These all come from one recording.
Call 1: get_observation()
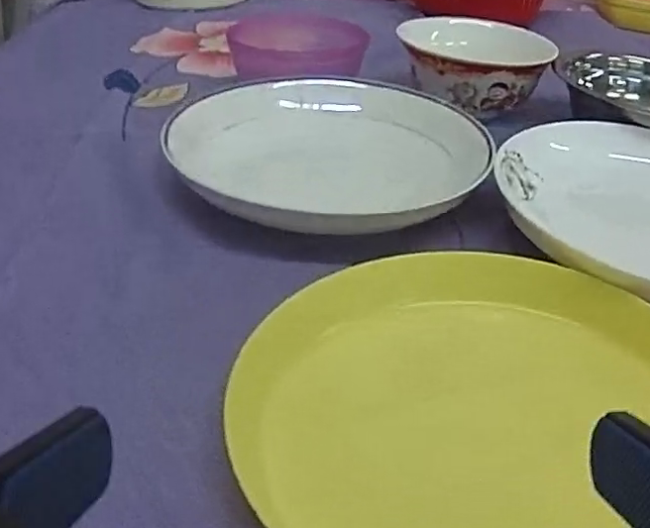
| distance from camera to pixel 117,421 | 0.245 m |
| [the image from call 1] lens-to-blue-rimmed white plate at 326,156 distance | 0.414 m |
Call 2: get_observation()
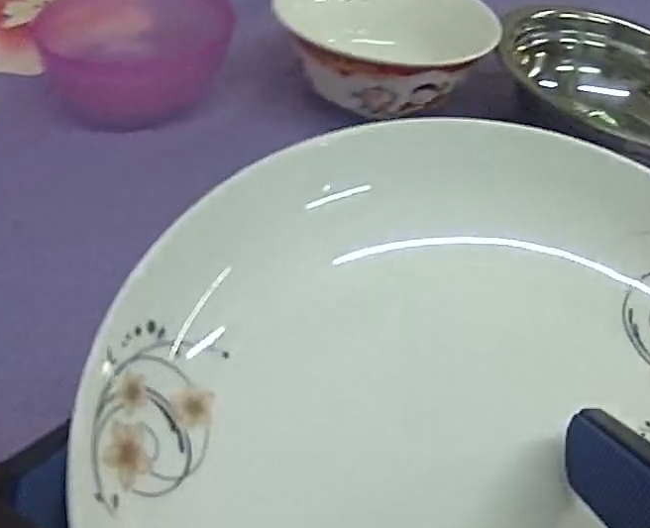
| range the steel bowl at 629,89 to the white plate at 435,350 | 0.283 m |
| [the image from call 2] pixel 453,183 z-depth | 0.169 m |
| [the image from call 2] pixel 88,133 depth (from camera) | 0.336 m |
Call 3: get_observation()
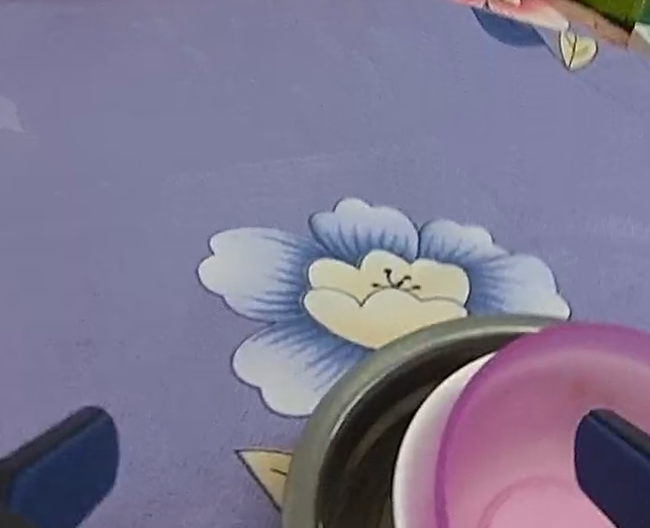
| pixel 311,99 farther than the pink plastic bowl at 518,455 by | 0.205 m |
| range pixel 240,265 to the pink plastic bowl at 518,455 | 0.138 m |
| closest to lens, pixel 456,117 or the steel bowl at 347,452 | the steel bowl at 347,452 |
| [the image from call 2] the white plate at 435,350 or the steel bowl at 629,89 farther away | the steel bowl |
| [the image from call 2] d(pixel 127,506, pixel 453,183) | 0.100 m |
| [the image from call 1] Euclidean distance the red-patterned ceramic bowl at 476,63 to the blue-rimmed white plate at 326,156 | 0.115 m |
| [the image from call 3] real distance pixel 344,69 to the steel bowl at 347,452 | 0.300 m |
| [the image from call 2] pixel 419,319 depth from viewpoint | 0.162 m |
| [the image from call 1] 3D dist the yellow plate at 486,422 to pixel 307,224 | 0.121 m |
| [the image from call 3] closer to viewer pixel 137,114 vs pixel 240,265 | pixel 240,265 |
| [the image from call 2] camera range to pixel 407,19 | 0.385 m |
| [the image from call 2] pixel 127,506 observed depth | 0.125 m |
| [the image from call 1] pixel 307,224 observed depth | 0.324 m |
